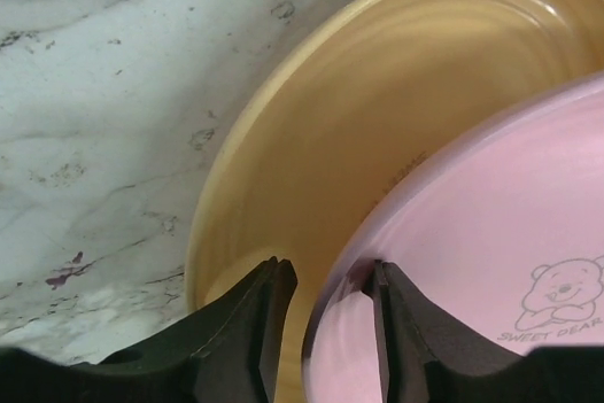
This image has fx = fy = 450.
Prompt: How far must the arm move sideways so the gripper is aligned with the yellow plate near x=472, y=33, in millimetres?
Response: Right: 49 millimetres.

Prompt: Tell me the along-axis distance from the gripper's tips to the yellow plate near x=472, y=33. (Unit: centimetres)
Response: 6.4 centimetres.

